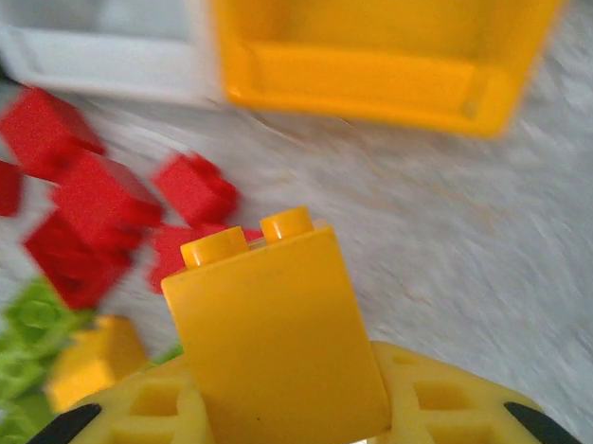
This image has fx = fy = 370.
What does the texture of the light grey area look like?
It looks soft and fuzzy, like a short-pile rug or fleece.
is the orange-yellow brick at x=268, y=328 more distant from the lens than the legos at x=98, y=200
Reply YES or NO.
NO
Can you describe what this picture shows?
A yellow gripper holds a yellow toy brick up close, with red, green and yellow bricks and parts of a white and an orange-yellow bin blurred behind it.
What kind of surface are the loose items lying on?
They are lying on a pale grey, furry-looking surface like a rug or blanket.
